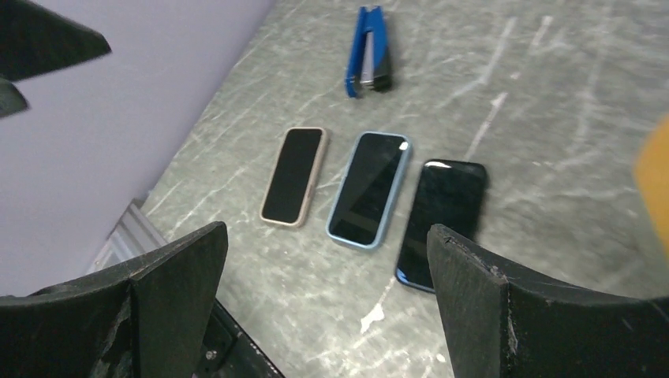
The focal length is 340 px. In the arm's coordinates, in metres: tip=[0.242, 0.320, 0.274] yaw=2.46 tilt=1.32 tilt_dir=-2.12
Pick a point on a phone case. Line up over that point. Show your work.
Phone case: at (335, 238)
Where the gripper would land: (453, 294)
Error right in the picture ≈ -0.132 m
Error up in the picture ≈ 0.074 m
Picture right, in the arm's axes = (cos(yaw), sin(yaw)) = (cos(2.46), sin(2.46)) = (-0.777, 0.630)
Picture up, in the arm's axes = (-sin(yaw), cos(yaw)) = (-0.630, -0.777)
Move = error right × picture right + error up × picture up = -0.132 × (-0.777, 0.630) + 0.074 × (-0.630, -0.777) = (0.056, -0.141) m
Target = tip + move = (0.242, 0.320) + (0.056, -0.141) = (0.298, 0.179) m
Distance to move = √(0.056² + (-0.141)²) = 0.152 m
Lined up before moving (within 0.02 m)? 0.152 ≥ 0.02, so no
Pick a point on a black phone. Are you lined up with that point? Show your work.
Black phone: at (449, 196)
Where the gripper would land: (453, 294)
Error right in the picture ≈ 0.012 m
Error up in the picture ≈ 0.105 m
Picture right, in the arm's axes = (cos(yaw), sin(yaw)) = (cos(2.46), sin(2.46)) = (-0.777, 0.630)
Picture up, in the arm's axes = (-sin(yaw), cos(yaw)) = (-0.630, -0.777)
Move = error right × picture right + error up × picture up = 0.012 × (-0.777, 0.630) + 0.105 × (-0.630, -0.777) = (-0.075, -0.074) m
Target = tip + move = (0.242, 0.320) + (-0.075, -0.074) = (0.167, 0.246) m
Distance to move = √((-0.075)² + (-0.074)²) = 0.105 m
Lined up (within 0.02 m)? 0.105 ≥ 0.02, so no
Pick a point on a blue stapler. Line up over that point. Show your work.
Blue stapler: at (368, 72)
Where the gripper would land: (453, 294)
Error right in the picture ≈ -0.072 m
Error up in the picture ≈ 0.302 m
Picture right, in the arm's axes = (cos(yaw), sin(yaw)) = (cos(2.46), sin(2.46)) = (-0.777, 0.630)
Picture up, in the arm's axes = (-sin(yaw), cos(yaw)) = (-0.630, -0.777)
Move = error right × picture right + error up × picture up = -0.072 × (-0.777, 0.630) + 0.302 × (-0.630, -0.777) = (-0.134, -0.280) m
Target = tip + move = (0.242, 0.320) + (-0.134, -0.280) = (0.108, 0.040) m
Distance to move = √((-0.134)² + (-0.280)²) = 0.310 m
Lined up before moving (within 0.02 m)? 0.310 ≥ 0.02, so no
